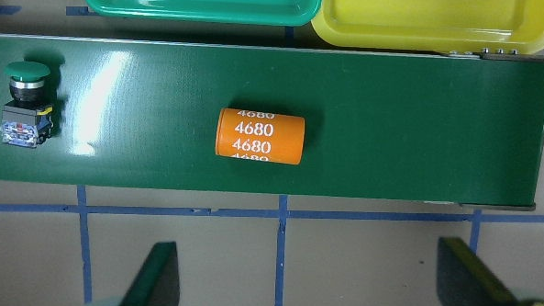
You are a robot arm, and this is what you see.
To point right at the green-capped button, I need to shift 25 centimetres left and 5 centimetres up.
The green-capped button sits 41 centimetres from the camera.
